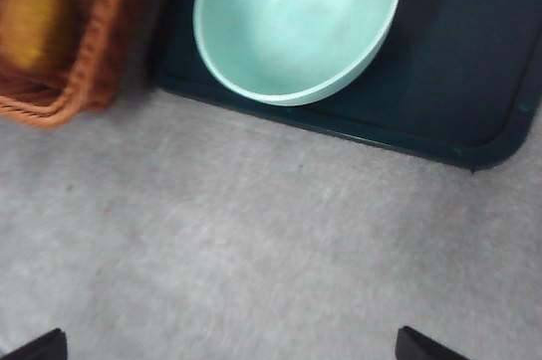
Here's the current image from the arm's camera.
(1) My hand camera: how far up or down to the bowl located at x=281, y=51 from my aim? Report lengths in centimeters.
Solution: 7.8 cm up
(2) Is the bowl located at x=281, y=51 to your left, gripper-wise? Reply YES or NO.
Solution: NO
